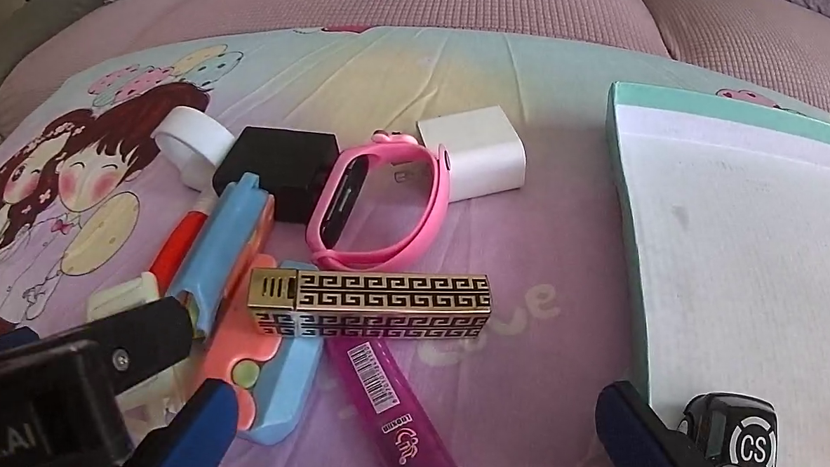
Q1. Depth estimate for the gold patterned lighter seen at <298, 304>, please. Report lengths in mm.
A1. Estimated at 130 mm.

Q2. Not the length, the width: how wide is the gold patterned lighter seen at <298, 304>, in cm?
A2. Something like 2 cm.

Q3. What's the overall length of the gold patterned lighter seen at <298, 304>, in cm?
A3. Probably 8 cm.

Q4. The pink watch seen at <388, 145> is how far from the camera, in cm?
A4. It's about 17 cm away.

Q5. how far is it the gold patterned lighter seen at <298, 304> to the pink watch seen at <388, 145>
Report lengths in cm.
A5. That's roughly 8 cm.

